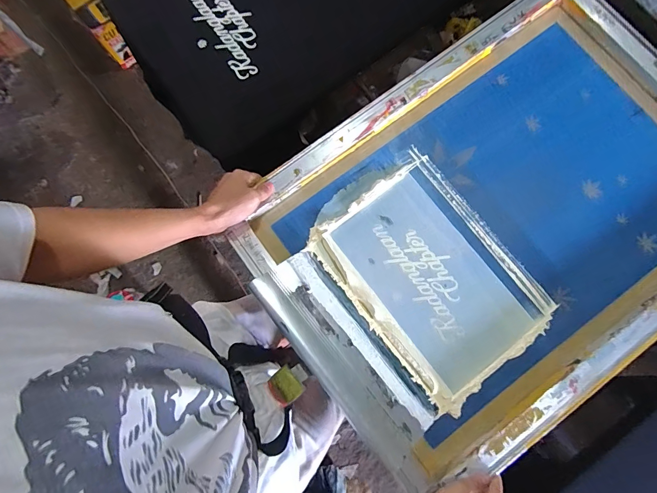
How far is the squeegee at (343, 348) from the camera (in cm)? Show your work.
Edges: (273, 269), (428, 476)
Actual size ≈ 36.5 cm
Size in pixels = √((428 - 273)² + (476 - 269)²) = 259 px
Focal length ≈ 370 px
Depth = focal length · actual size / size in pixels = 370 · 36.5 / 259 = 52.1 cm
